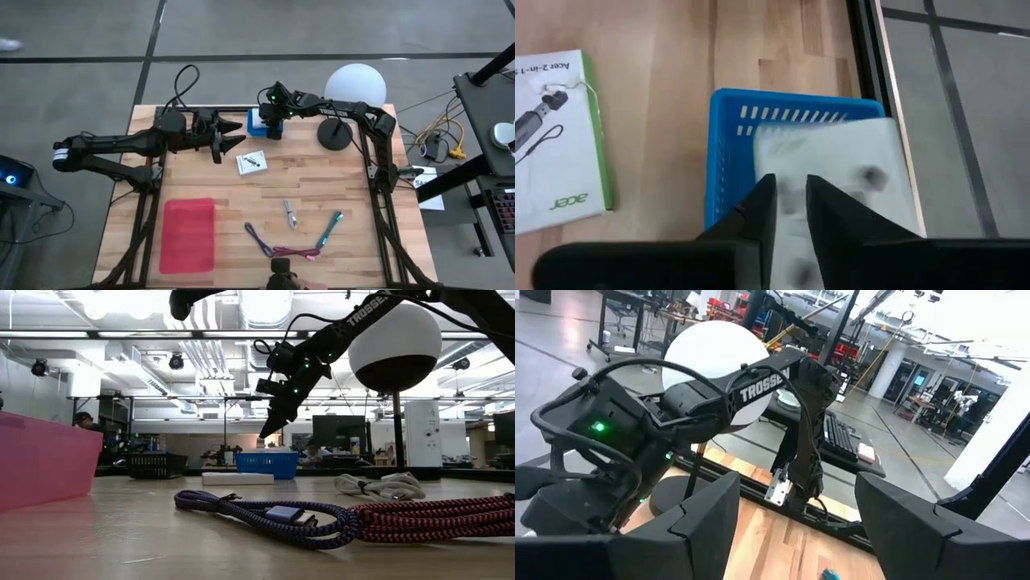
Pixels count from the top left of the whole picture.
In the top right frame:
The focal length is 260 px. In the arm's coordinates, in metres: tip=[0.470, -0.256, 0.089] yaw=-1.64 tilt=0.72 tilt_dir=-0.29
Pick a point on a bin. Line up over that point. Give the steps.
Bin: at (732, 153)
Where the gripper would land: (760, 209)
Gap right in the image ~ -0.024 m
Gap up in the image ~ 0.039 m
Image right, in the arm's axes = (cos(yaw), sin(yaw)) = (cos(-1.64), sin(-1.64)) = (-0.069, -0.998)
Image up, in the arm's axes = (-sin(yaw), cos(yaw)) = (0.998, -0.069)
Move = gap right * image right + gap up * image up = -0.024 * (-0.069, -0.998) + 0.039 * (0.998, -0.069) = (0.041, 0.021) m
Target = tip + move = (0.470, -0.256) + (0.041, 0.021) = (0.511, -0.235) m
Length of the move = sqrt(0.041**2 + 0.021**2) = 0.046 m
Lined up already (within 0.02 m)? 0.046 >= 0.02, so no
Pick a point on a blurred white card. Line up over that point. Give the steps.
Blurred white card: at (853, 161)
Where the gripper would land: (760, 209)
Gap right in the image ~ 0.056 m
Gap up in the image ~ 0.029 m
Image right, in the arm's axes = (cos(yaw), sin(yaw)) = (cos(-1.64), sin(-1.64)) = (-0.069, -0.998)
Image up, in the arm's axes = (-sin(yaw), cos(yaw)) = (0.998, -0.069)
Move = gap right * image right + gap up * image up = 0.056 * (-0.069, -0.998) + 0.029 * (0.998, -0.069) = (0.025, -0.058) m
Target = tip + move = (0.470, -0.256) + (0.025, -0.058) = (0.495, -0.314) m
Length of the move = sqrt(0.025**2 + (-0.058)**2) = 0.063 m
Lined up already (within 0.02 m)? 0.063 >= 0.02, so no
